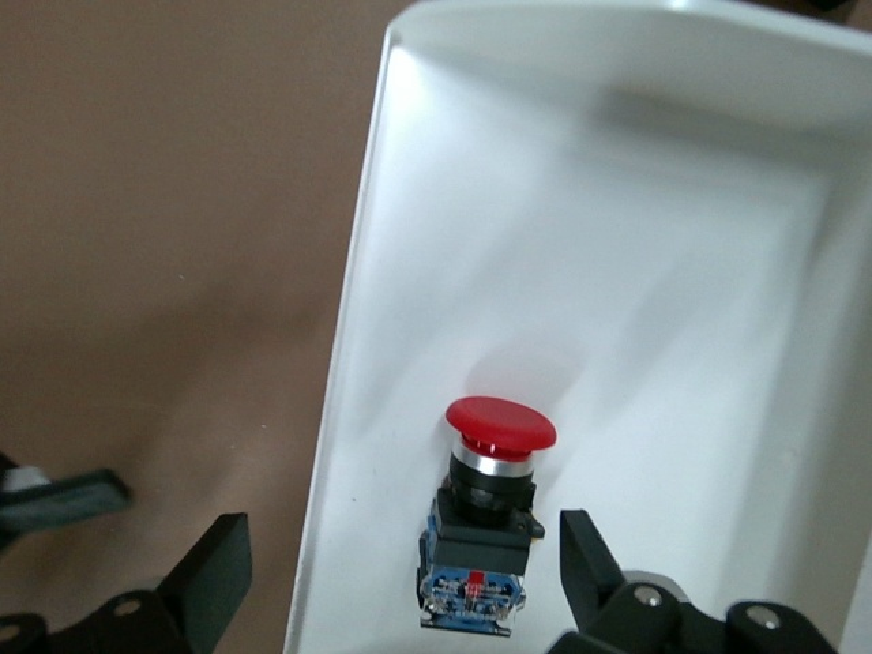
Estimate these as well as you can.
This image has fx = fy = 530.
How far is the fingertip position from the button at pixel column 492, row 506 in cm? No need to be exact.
3
